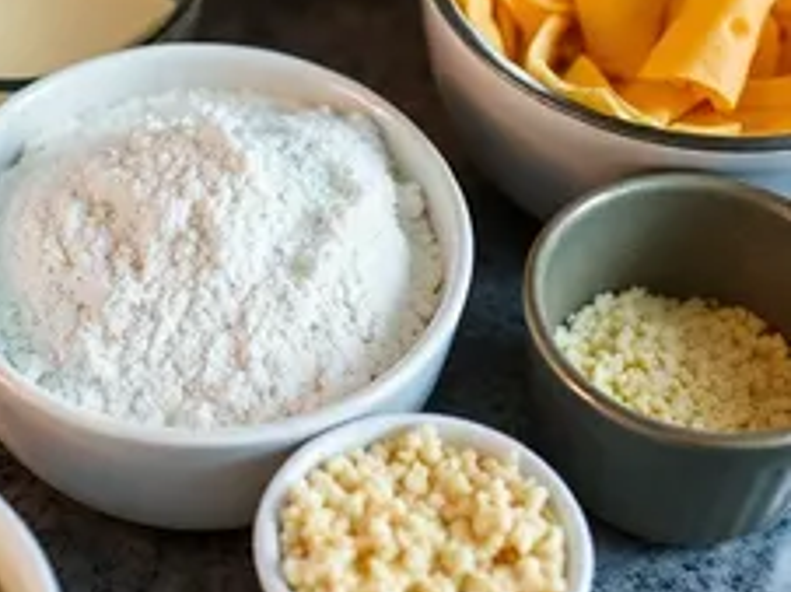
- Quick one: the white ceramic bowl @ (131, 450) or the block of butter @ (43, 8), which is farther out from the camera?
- The block of butter is further.
